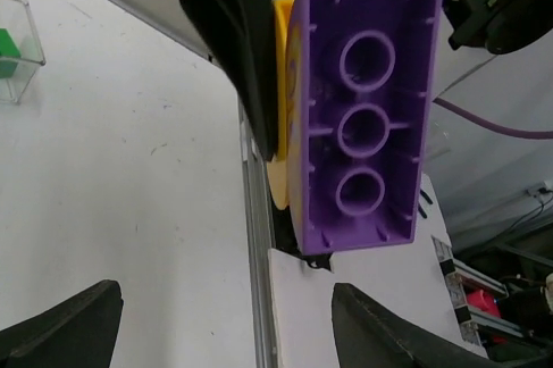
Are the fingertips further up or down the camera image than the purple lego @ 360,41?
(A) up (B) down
(B)
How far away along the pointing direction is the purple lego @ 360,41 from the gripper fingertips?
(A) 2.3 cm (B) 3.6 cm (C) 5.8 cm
(A)
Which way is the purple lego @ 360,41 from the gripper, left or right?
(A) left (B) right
(B)
